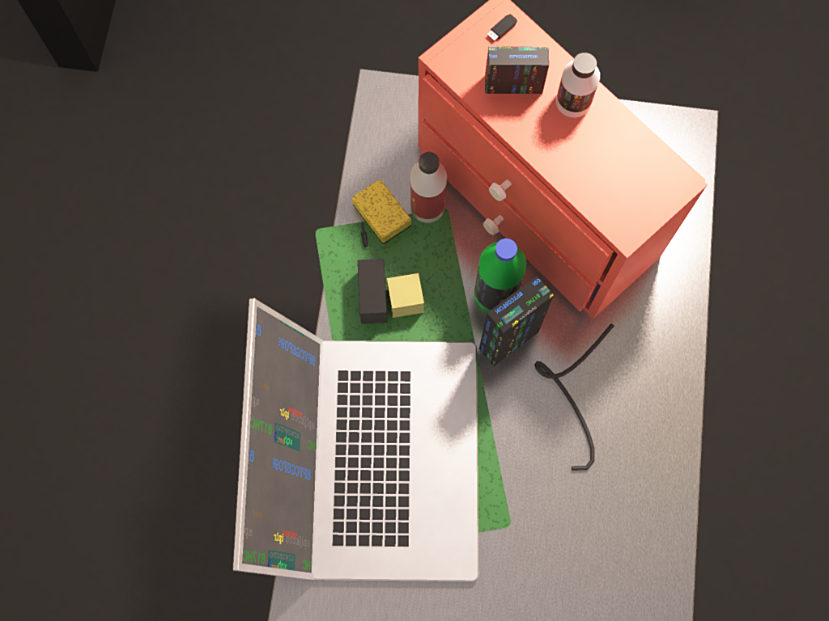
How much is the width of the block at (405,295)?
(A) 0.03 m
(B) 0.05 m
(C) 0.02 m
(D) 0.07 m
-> B
